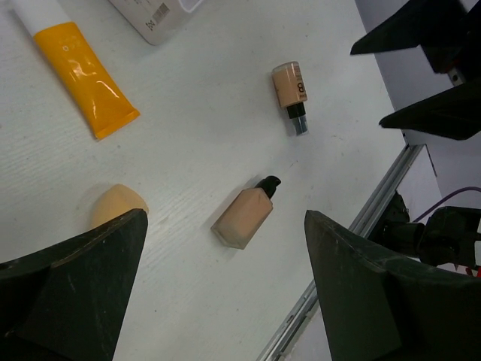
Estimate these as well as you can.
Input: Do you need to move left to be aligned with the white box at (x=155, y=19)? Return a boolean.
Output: true
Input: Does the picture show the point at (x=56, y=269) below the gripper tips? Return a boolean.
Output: true
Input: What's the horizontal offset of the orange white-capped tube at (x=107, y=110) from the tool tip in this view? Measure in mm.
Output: 107 mm left
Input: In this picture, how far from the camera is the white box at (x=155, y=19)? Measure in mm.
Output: ~262 mm
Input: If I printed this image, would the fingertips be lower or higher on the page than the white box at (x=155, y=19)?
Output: lower
